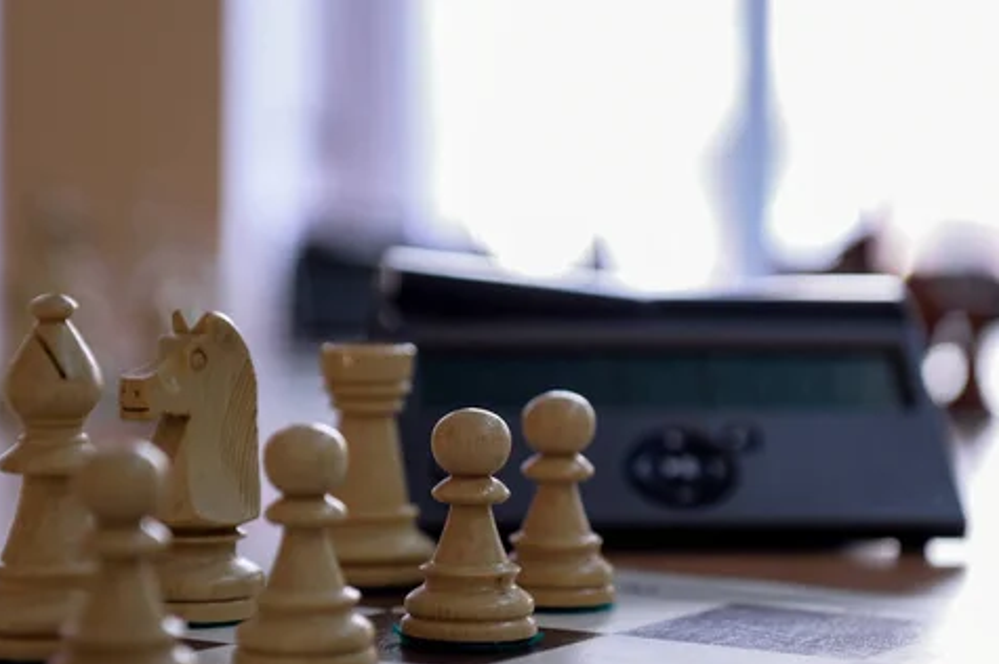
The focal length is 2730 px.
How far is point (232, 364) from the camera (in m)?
0.56
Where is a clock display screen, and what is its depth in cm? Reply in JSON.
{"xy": [674, 379], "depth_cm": 73.0}
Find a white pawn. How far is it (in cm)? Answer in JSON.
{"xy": [123, 608], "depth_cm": 46.4}
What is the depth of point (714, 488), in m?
0.71
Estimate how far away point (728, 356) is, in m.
0.74
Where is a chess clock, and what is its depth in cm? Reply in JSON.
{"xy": [688, 400], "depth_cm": 72.7}
